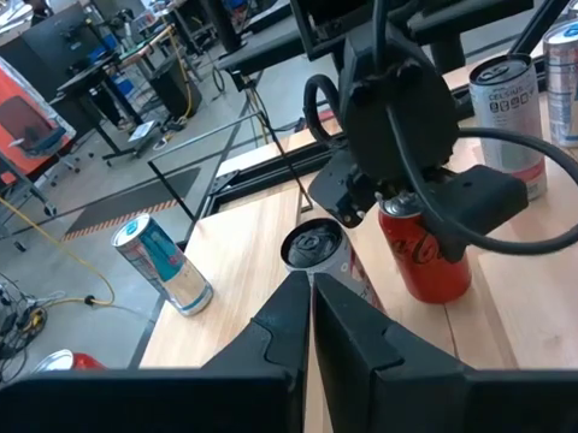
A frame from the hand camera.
From pixel <33, 170>, how far is the red Coca-Cola can near <429, 245> in centimetres?
=> 538.5 cm
Is pixel <142, 340> nearer to the point the photo was taken from than the red Coca-Cola can near <429, 245>? Yes or no?
=> no
Next, the distance between pixel <105, 355> and pixel <393, 312>. (Unit: centimetres)
=> 204.4 cm
Pixel <378, 302> and pixel <393, 312>: which is further from the camera?
=> pixel <393, 312>
